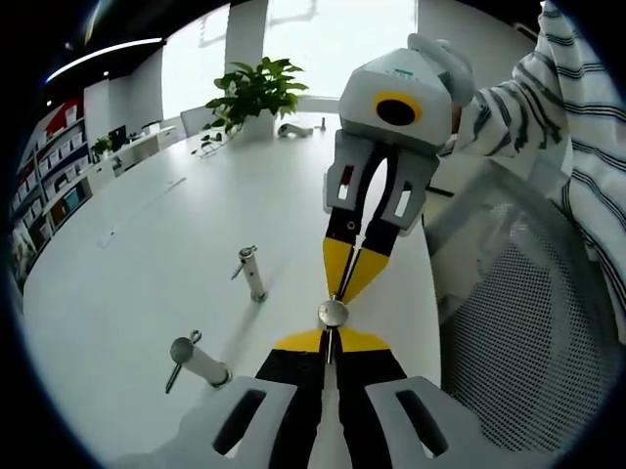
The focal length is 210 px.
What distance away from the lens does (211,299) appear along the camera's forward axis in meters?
0.19

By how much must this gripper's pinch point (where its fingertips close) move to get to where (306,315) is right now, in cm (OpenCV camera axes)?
(-2.3, 1.6, 7.5)

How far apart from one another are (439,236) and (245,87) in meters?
0.82

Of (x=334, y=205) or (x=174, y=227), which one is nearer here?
(x=334, y=205)

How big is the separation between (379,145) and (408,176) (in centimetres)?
3.2

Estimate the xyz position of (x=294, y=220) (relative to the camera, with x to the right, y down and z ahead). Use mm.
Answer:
(-48, -27, 310)

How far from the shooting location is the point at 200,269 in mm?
222

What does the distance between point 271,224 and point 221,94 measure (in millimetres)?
3211

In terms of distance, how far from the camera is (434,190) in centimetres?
215.5

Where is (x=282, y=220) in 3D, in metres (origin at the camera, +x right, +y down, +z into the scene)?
(-0.068, -0.027, 0.308)

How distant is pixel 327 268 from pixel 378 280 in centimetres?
10.5

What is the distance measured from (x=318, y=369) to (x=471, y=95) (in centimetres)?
16.8

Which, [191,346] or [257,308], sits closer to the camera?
[191,346]

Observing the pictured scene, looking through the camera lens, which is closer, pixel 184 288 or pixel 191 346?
pixel 191 346

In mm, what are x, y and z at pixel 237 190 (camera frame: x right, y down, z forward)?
(-181, -98, 383)

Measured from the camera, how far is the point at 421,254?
26.5 centimetres

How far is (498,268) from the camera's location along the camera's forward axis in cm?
18.3

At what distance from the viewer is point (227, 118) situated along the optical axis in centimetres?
61.8

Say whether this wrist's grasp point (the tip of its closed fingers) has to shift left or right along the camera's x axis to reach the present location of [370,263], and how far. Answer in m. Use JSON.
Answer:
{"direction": "right", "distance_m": 0.026}

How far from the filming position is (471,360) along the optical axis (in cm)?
15.1

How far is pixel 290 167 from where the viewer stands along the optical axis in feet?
1.58

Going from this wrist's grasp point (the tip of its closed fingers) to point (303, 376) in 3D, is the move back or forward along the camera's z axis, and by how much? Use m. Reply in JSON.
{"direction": "back", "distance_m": 0.050}

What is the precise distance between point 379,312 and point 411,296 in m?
0.04

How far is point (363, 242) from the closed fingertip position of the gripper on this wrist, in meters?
0.06

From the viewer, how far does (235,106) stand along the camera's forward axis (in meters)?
0.61

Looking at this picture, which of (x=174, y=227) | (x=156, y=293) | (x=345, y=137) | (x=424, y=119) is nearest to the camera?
(x=424, y=119)

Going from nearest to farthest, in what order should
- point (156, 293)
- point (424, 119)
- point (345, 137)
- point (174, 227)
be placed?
point (424, 119) → point (345, 137) → point (156, 293) → point (174, 227)
